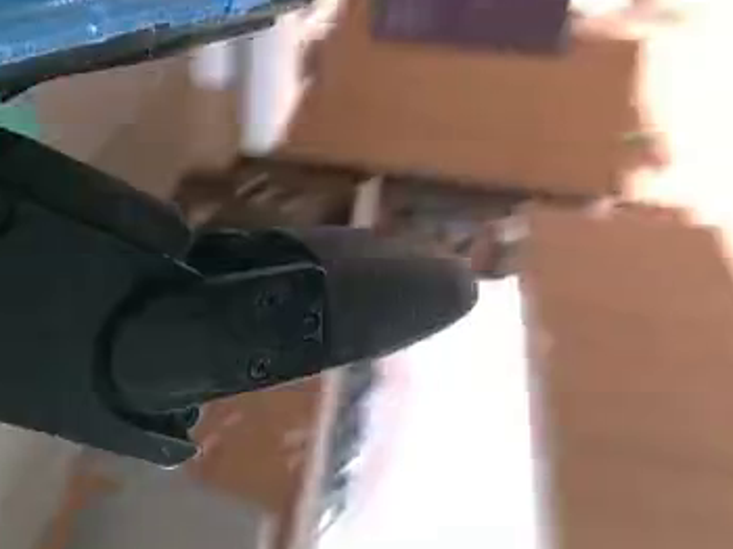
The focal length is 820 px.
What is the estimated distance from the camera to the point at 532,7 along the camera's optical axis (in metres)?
1.443

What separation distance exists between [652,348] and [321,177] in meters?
1.510

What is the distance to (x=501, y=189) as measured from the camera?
339.5 centimetres

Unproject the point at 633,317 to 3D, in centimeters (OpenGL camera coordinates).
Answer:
(82.7, -12.9, -260.2)

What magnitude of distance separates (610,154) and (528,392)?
1.417m

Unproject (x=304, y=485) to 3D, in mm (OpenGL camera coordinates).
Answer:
(-162, -543, -2191)

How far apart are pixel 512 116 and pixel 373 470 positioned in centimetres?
165.6

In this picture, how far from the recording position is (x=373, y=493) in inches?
90.11

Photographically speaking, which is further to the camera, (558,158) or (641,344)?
(558,158)

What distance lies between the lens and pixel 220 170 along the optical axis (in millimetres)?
3374

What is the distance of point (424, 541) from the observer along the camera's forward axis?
2.160 m

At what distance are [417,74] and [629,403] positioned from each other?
5.263ft

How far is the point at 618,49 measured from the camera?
3340 millimetres

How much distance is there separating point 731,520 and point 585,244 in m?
1.096

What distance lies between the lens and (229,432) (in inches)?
90.26

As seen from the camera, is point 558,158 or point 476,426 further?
point 558,158

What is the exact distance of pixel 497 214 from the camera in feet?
10.474

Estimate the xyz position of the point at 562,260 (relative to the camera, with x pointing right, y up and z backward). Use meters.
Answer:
(0.662, 0.050, -2.820)

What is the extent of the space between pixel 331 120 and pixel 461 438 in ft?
4.957

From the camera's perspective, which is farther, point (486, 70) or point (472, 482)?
point (486, 70)

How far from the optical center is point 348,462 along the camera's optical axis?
236.9 centimetres
